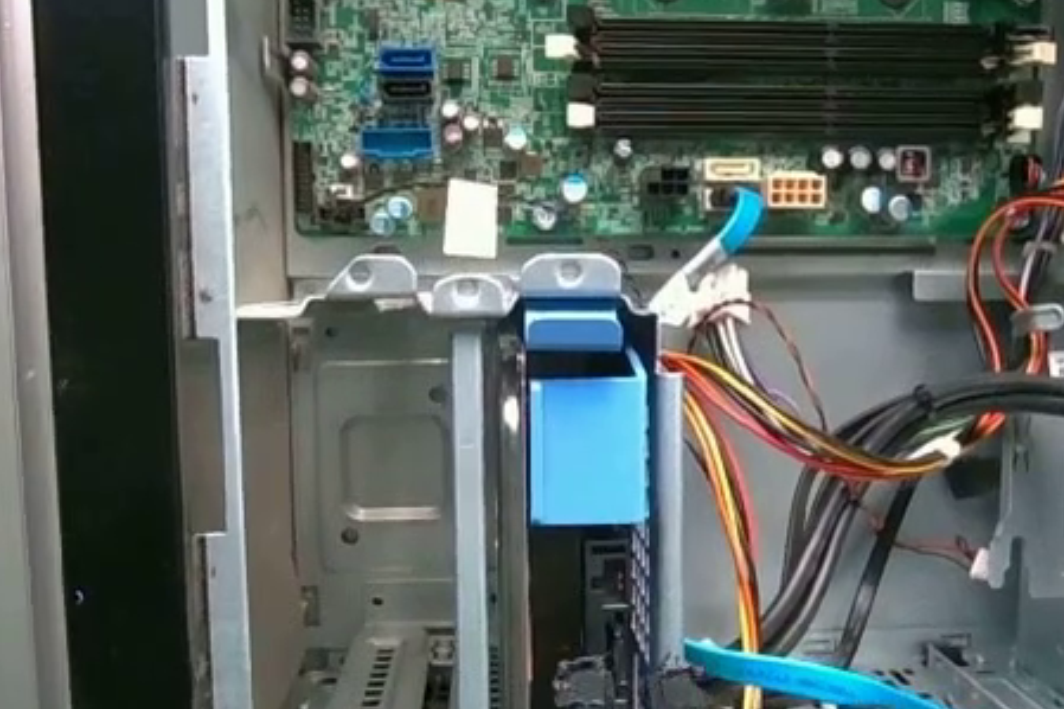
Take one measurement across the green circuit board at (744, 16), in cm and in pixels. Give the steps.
True size ~ 24.4 cm
Endpoints: (292, 16), (1041, 16)
Apparent size = 1041 - 292 = 749 px
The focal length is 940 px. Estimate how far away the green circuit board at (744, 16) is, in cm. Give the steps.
Distance = focal length * true size / apparent size = 940 * 24.4 / 749 = 30.6 cm
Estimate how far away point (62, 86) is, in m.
0.140
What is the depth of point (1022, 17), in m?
0.309
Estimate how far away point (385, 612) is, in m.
0.327
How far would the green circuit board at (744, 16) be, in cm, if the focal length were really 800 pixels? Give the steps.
Distance = focal length * true size / apparent size = 800 * 24.4 / 749 = 26.1 cm
